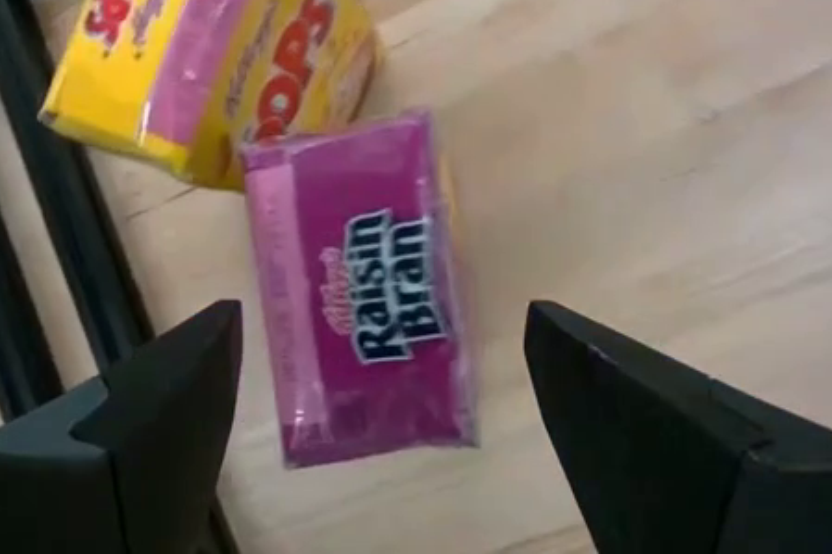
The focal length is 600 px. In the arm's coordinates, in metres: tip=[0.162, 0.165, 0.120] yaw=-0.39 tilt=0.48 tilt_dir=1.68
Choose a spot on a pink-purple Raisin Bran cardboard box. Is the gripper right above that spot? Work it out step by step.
Pink-purple Raisin Bran cardboard box: at (364, 304)
Spot straight below the gripper: (417, 313)
Gap right in the picture ≈ -0.013 m
Gap up in the picture ≈ 0.002 m
Picture right, in the arm's axes = (cos(yaw), sin(yaw)) = (cos(-0.39), sin(-0.39)) = (0.925, -0.380)
Picture up, in the arm's axes = (-sin(yaw), cos(yaw)) = (0.380, 0.925)
Move = gap right × picture right + gap up × picture up = -0.013 × (0.925, -0.380) + 0.002 × (0.380, 0.925) = (-0.011, 0.007) m
Goal = tip + move = (0.162, 0.165) + (-0.011, 0.007) = (0.151, 0.172) m
Length of the move = √((-0.011)² + 0.007²) = 0.013 m
Lined up (within 0.02 m)? 0.013 < 0.02, so yes
